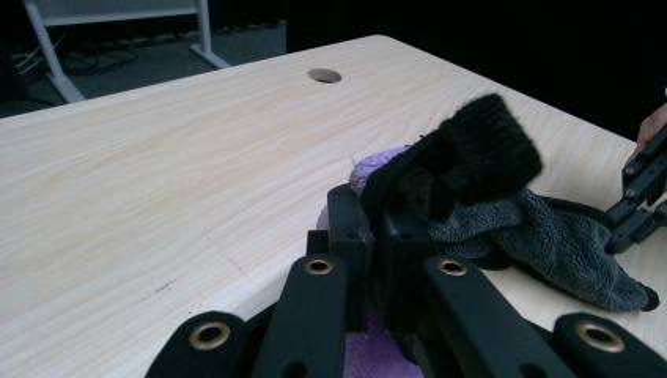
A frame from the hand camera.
(1) What depth would a depth sensor at the camera report for the cloth @ [543, 237]? Tell me briefly.
Solution: Somewhere near 246 mm.
(2) Which is closest to the camera between the spot at [490, 257] and the spot at [101, 117]? Tell me briefly.
Solution: The spot at [490, 257], by the look of it.
(3) Could you check which is nearer to the camera, the spot at [263, 281] or the spot at [68, 54]? Answer in a sentence.
Solution: It's the spot at [263, 281].
(4) how far away is the spot at [77, 169] from the camera in this shot
Tell me briefly.
Solution: Roughly 285 mm from the viewpoint.
(5) depth of the spot at [173, 109]
Tell me briefly.
Solution: Estimated at 371 mm.
(6) How far away does the spot at [493, 103] sit from the point where this was shot? Answer in a sentence.
Solution: The depth is 83 mm.
(7) Calculate the distance from the cloth @ [543, 237] to the spot at [77, 169]. Tell me briefly.
Solution: roughly 373 mm
(8) In three-dimensional space, how far apart are the spot at [493, 103] and the spot at [173, 109]? Answer in a sentence.
Solution: They're about 365 mm apart.
